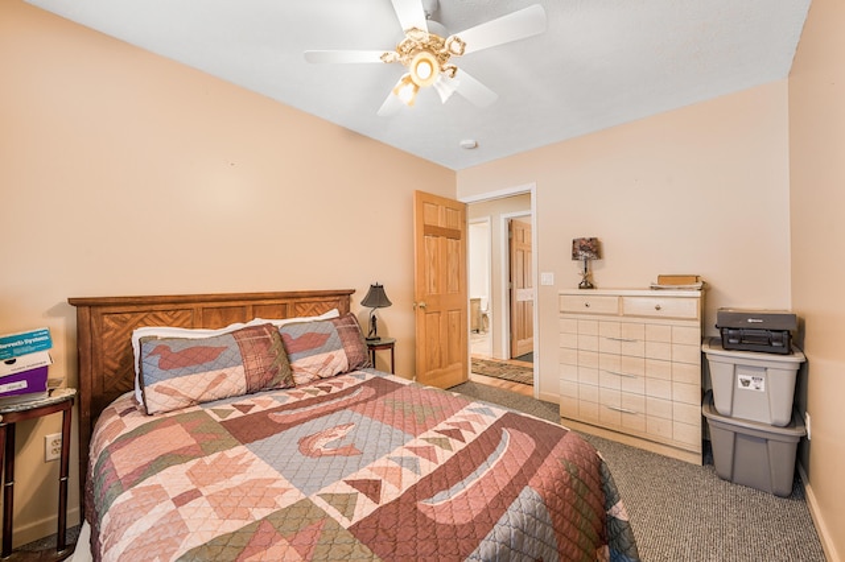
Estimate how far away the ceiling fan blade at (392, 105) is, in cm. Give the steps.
Endpoints: (396, 94), (381, 116)
Real size ≈ 15.4 cm
Size in pixels = √((396 - 381)² + (116 - 94)²) = 27 px
Focal length ≈ 340 px
Depth = focal length × real size / size in pixels = 340 × 15.4 / 27 = 193.9 cm
